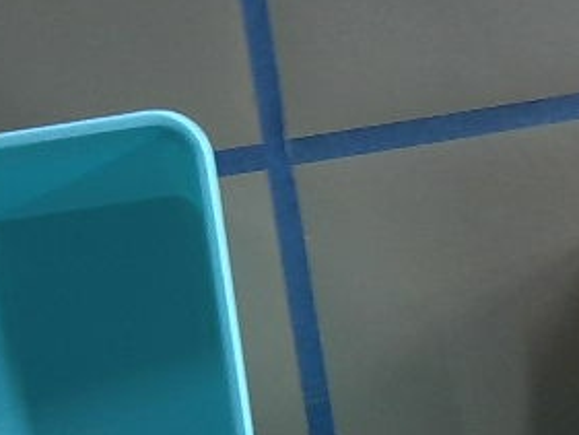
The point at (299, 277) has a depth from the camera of 34.9 centimeters.
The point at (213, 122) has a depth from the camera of 35.3 centimeters.
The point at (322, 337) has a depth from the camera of 34.8 centimeters.
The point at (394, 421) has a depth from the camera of 34.6 centimeters.
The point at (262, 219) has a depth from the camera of 35.1 centimeters.
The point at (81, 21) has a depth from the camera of 35.5 centimeters.
